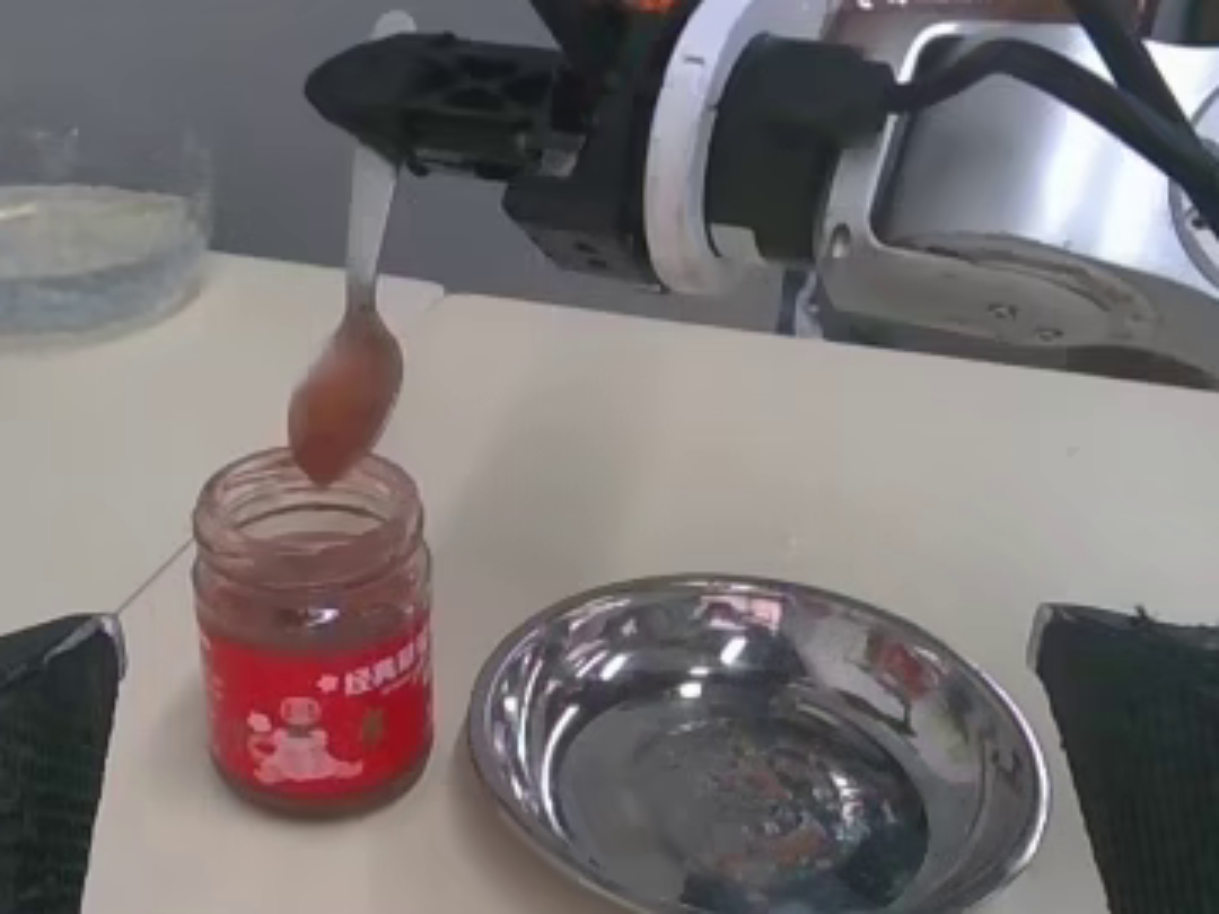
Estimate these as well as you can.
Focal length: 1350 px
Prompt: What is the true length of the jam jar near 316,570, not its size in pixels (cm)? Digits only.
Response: 8

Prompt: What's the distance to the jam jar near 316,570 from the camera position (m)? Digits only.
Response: 0.31

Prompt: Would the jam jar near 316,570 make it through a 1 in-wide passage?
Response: Nope

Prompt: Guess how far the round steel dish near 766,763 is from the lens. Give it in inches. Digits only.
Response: 14

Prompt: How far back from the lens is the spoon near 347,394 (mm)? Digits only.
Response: 312

